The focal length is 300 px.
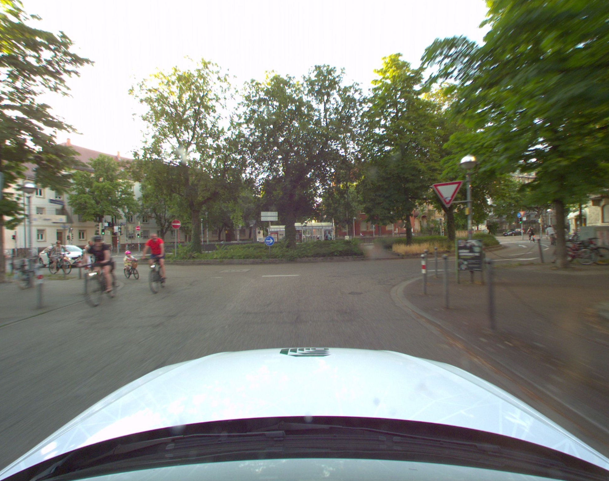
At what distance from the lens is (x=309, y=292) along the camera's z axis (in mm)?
7883

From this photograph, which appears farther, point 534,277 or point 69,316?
point 534,277

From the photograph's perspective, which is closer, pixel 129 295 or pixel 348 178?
pixel 129 295

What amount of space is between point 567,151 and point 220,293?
442 inches

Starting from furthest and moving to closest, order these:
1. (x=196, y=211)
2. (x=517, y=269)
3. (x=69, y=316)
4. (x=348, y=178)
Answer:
(x=196, y=211), (x=348, y=178), (x=517, y=269), (x=69, y=316)

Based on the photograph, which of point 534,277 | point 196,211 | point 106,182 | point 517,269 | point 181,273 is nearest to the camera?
point 534,277

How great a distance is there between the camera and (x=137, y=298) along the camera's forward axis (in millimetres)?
7809

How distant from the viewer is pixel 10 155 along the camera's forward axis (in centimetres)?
1129

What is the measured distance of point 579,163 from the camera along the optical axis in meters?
8.88

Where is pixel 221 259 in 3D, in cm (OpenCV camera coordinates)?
(-520, 113, 1847)

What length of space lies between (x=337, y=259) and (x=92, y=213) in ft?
130

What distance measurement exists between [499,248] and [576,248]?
12628 millimetres

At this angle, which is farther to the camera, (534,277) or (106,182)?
(106,182)

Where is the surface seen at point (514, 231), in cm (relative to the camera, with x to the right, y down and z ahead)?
(4250, -176, 6141)

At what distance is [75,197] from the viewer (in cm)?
4155

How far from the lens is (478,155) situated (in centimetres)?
931

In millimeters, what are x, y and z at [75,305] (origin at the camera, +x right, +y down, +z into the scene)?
(-5722, 1589, 7406)

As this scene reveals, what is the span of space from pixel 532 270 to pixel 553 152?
12.7 ft

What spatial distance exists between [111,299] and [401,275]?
9047mm

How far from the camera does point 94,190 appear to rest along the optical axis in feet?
137

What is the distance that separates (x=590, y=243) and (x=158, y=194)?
23.4 meters

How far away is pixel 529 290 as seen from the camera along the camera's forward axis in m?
7.28

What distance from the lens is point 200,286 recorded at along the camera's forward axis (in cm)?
929
